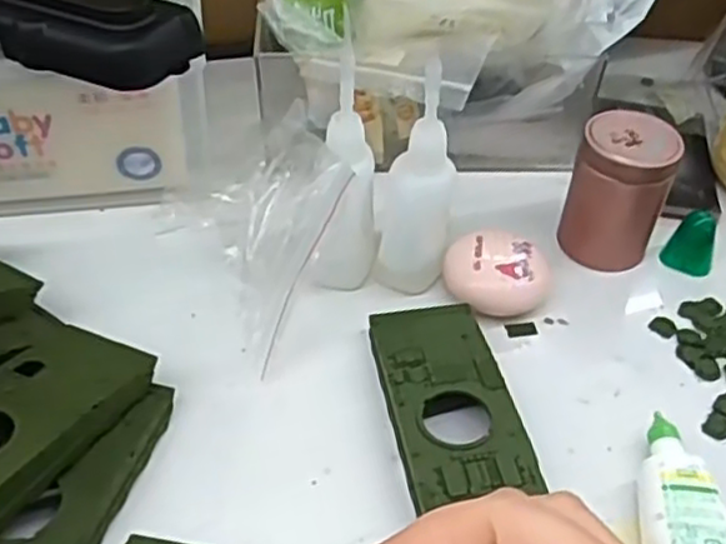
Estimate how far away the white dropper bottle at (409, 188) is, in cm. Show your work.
Endpoints: (437, 55), (403, 293)
Real size ≈ 10.4 cm
Size in pixels = √((437 - 403)² + (293 - 55)²) = 240 px
Focal length ≈ 820 px
Depth = focal length × real size / size in pixels = 820 × 10.4 / 240 = 35.5 cm
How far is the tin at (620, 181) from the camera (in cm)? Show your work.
Endpoints: (642, 112), (597, 271)
Real size ≈ 7.9 cm
Size in pixels = √((642 - 597)² + (271 - 112)²) = 165 px
Depth = focal length × real size / size in pixels = 820 × 7.9 / 165 = 39.3 cm
